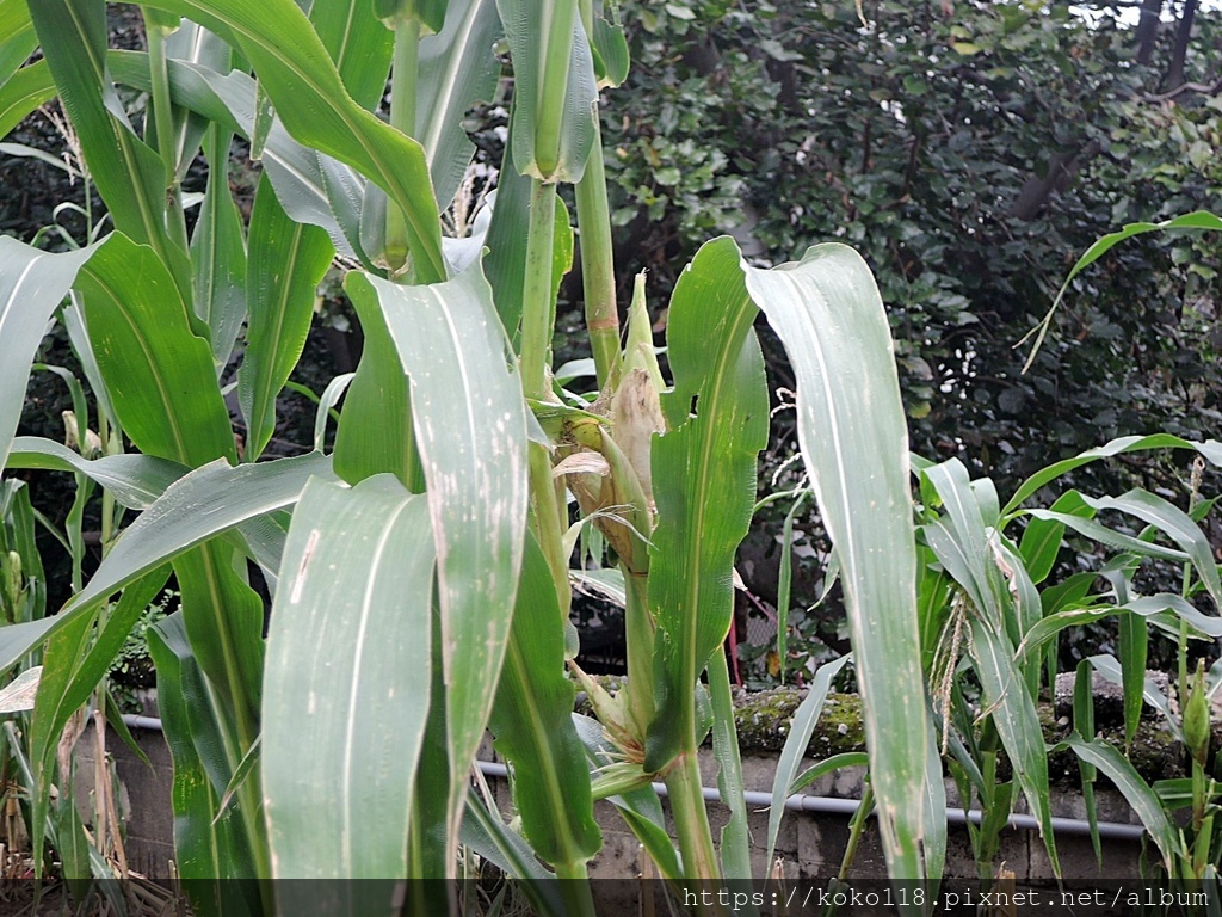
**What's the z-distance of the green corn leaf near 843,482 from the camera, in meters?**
1.14 meters

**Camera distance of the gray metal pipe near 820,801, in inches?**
84 inches

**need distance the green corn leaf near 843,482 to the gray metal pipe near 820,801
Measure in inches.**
43 inches

